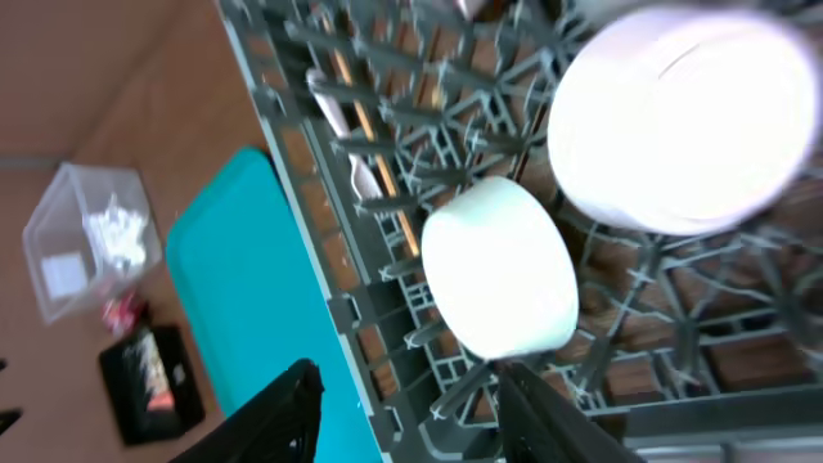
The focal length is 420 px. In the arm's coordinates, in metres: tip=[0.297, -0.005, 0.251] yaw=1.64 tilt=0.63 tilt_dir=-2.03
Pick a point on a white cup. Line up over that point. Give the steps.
White cup: pixel (498, 268)
Spot straight below the gripper: (566, 262)
Offset right in the picture ≈ -0.039 m
Offset up in the picture ≈ -0.008 m
Picture right, in the arm's axes = (cos(yaw), sin(yaw)) = (cos(1.64), sin(1.64)) = (-0.069, 0.998)
Picture up, in the arm's axes = (-sin(yaw), cos(yaw)) = (-0.998, -0.069)
Move = offset right × picture right + offset up × picture up = -0.039 × (-0.069, 0.998) + (-0.008) × (-0.998, -0.069) = (0.011, -0.038) m
Goal = tip + move = (0.297, -0.005) + (0.011, -0.038) = (0.308, -0.043) m
Length of the move = √(0.011² + (-0.038)²) = 0.040 m
Lined up already (within 0.02 m)? 0.040 ≥ 0.02, so no
